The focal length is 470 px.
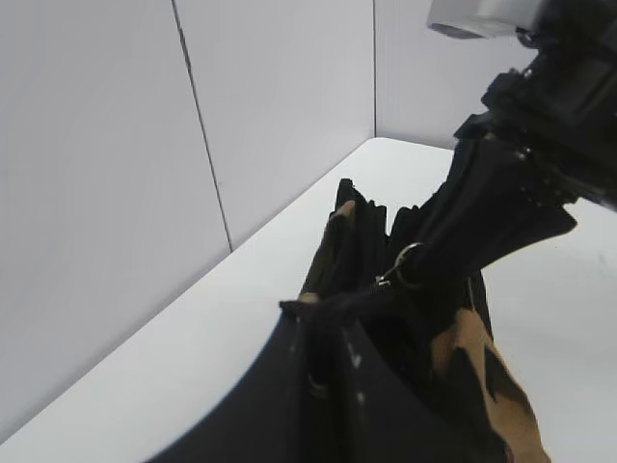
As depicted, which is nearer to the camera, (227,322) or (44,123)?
(44,123)

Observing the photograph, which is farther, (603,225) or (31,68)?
(603,225)

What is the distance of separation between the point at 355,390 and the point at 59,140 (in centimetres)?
42.6

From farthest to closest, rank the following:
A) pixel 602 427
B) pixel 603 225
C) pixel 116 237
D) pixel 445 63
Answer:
1. pixel 445 63
2. pixel 603 225
3. pixel 116 237
4. pixel 602 427

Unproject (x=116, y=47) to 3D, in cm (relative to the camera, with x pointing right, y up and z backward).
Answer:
(-18.0, 15.7, -44.8)

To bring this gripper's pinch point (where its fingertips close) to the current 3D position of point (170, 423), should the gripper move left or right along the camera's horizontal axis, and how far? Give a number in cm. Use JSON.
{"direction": "left", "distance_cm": 13.0}

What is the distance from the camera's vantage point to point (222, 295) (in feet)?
1.928

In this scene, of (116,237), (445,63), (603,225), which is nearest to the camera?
(116,237)

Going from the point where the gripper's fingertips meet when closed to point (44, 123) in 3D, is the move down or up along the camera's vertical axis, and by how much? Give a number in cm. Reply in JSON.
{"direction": "up", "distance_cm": 11.1}

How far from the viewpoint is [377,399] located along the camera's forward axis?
78 mm

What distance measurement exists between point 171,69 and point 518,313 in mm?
448

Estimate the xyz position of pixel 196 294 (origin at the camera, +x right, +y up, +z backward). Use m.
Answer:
(-0.141, -0.099, -0.595)

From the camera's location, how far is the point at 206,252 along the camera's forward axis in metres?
0.622

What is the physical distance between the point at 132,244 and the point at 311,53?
14.81 inches

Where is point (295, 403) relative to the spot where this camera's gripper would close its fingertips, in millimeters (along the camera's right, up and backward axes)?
(-4, 1, 43)

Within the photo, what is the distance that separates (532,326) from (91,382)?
45.8cm

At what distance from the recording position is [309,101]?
2.372 feet

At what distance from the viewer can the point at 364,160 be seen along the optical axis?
849mm

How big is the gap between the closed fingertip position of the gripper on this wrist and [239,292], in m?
0.481

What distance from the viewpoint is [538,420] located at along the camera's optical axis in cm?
40.4

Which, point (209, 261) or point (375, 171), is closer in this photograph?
point (209, 261)

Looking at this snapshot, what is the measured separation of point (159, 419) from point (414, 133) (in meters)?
0.643

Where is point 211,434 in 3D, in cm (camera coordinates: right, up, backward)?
(-1.4, -3.1, -6.8)

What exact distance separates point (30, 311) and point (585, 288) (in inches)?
22.38

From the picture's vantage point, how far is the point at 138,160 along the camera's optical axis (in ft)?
1.639

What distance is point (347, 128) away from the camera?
0.834 metres

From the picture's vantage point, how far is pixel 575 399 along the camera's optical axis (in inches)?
16.38
